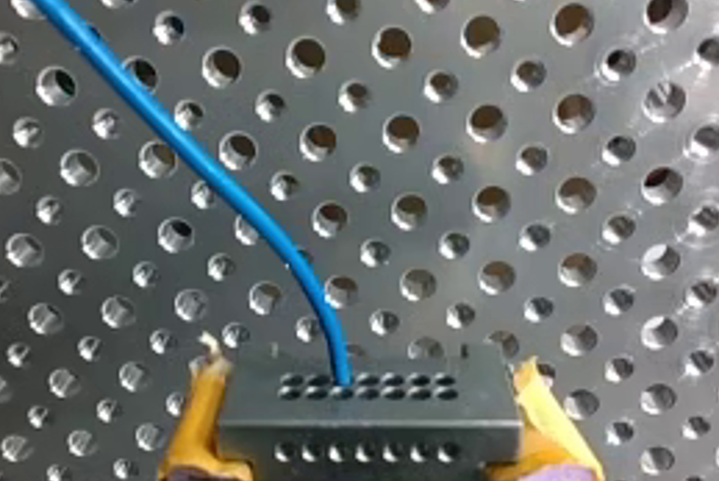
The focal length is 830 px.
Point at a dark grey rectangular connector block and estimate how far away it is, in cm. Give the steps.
Position in the image: (423, 424)
Edge pixels: (220, 417), (517, 420)
Span in the image = √((517 - 220)² + (420 - 417)²) = 297 px
Real span ≈ 4.0 cm
Distance = focal length · real span / span in the image = 830 · 4.0 / 297 = 11.2 cm
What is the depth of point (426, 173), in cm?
20.3
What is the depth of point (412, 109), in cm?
19.7
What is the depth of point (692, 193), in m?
0.202
